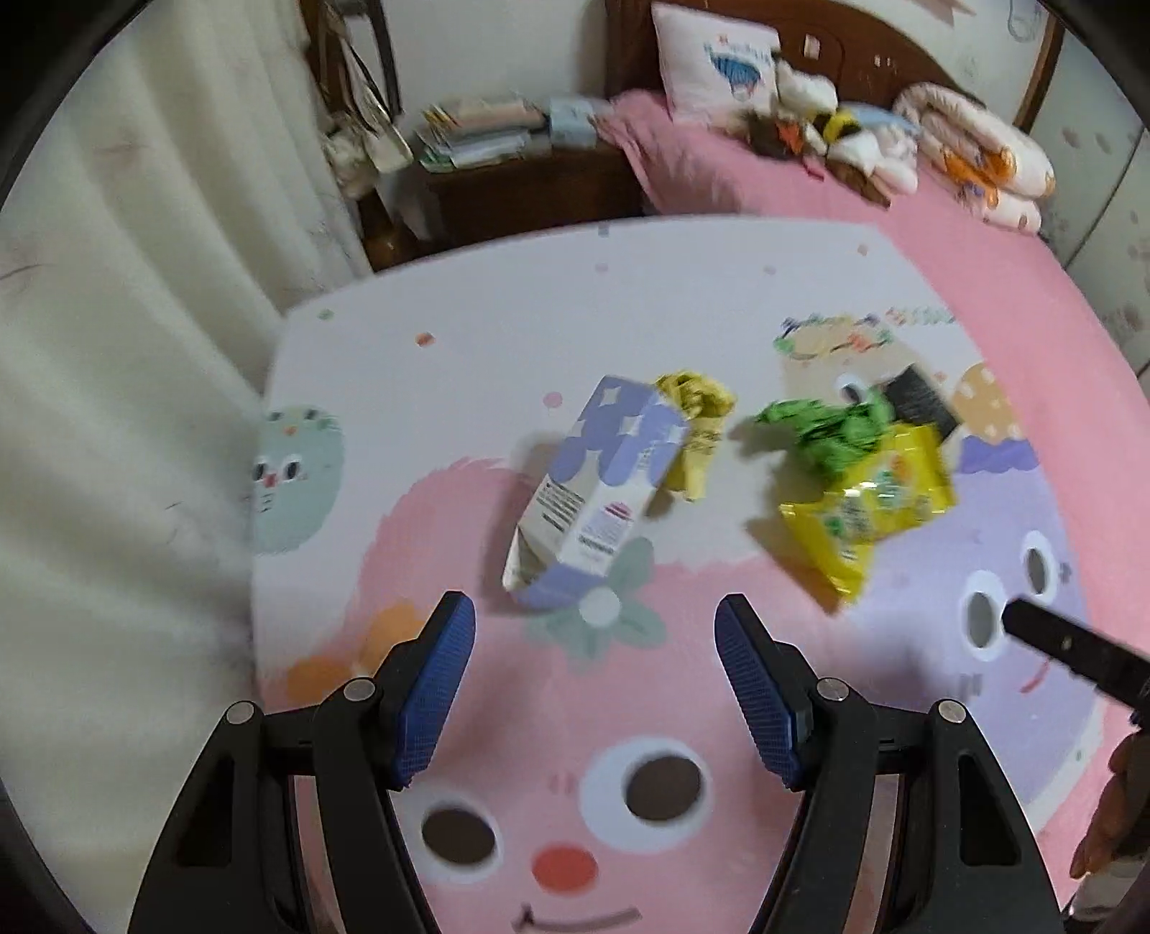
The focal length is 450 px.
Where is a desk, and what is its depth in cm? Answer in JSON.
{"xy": [446, 345], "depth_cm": 30.8}
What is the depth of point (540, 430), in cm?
28.0
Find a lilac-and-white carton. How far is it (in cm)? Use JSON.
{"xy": [597, 496], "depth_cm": 20.2}
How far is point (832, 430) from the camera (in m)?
0.24
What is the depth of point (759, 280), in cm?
34.3
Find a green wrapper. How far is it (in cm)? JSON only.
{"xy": [827, 428], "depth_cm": 24.5}
